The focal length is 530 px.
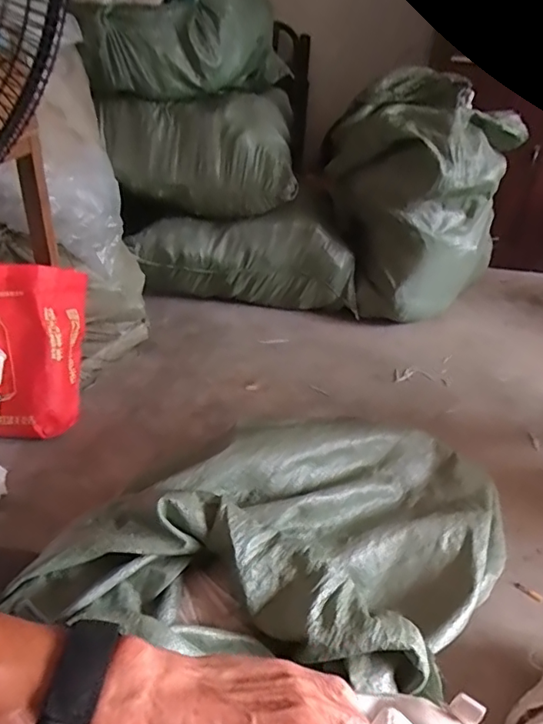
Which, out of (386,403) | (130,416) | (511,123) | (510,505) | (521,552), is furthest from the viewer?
(511,123)

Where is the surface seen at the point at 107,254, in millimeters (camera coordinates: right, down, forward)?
(-418, -272, 1341)

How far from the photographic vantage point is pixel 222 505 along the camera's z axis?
78.3 centimetres

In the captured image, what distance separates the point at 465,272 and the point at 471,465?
989mm

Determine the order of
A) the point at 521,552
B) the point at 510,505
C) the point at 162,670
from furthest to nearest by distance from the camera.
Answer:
the point at 510,505
the point at 521,552
the point at 162,670

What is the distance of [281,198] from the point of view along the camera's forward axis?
167.8cm

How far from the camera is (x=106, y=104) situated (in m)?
1.503

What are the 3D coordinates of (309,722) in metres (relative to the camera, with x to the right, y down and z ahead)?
(0.019, 0.180, 0.254)

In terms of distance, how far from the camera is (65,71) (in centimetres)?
132.2

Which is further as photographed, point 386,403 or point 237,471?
point 386,403

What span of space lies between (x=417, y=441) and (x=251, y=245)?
934 millimetres

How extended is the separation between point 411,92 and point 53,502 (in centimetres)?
167.8

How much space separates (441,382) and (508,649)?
0.817m

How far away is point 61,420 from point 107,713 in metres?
1.107

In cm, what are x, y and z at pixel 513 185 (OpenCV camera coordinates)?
(96.2, -69.8, 216.4)

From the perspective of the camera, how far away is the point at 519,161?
2.115 meters

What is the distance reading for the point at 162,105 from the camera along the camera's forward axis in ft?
5.127

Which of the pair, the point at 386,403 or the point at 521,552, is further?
the point at 386,403

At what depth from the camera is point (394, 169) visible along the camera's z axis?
156.9 centimetres

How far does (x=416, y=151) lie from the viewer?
151.8 centimetres

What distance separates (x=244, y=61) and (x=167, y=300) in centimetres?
79.8

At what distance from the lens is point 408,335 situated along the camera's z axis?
1.788 m

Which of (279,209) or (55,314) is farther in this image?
(279,209)
